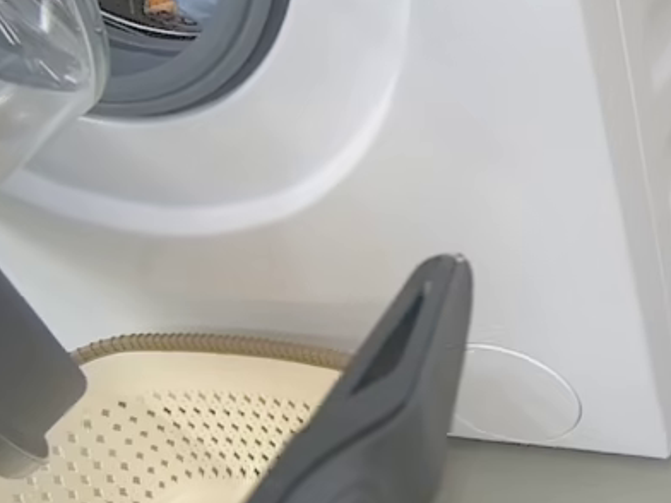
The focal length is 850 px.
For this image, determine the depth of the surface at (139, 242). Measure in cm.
58.7 centimetres
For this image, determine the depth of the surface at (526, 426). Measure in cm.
54.9 centimetres
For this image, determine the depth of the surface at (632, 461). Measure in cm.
54.2 centimetres
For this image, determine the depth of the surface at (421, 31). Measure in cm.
36.8 centimetres
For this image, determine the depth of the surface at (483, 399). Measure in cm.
54.5 centimetres
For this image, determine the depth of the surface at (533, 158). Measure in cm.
38.7 centimetres
